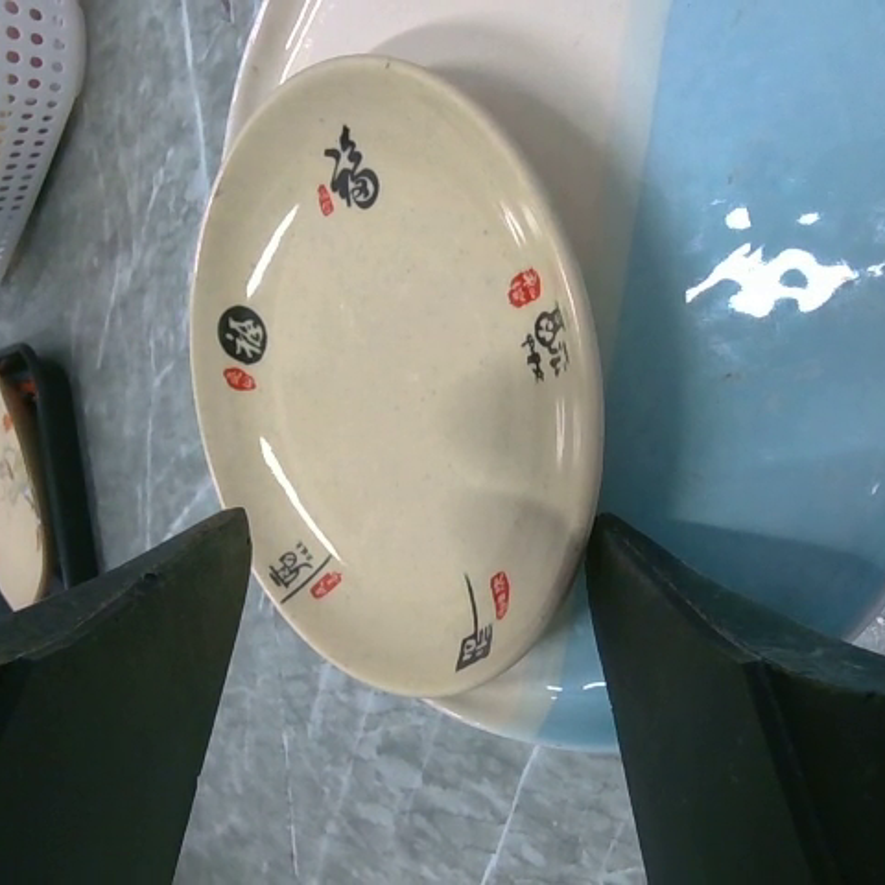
To get to the cream plate at (399,377), must the pale blue plate at (801,373) move right or left in the picture?
A: right B: left
B
hey, quick one: if someone slid the cream plate at (399,377) over to the pale blue plate at (801,373), would it be getting closer to the camera or farther from it?
A: closer B: farther
A
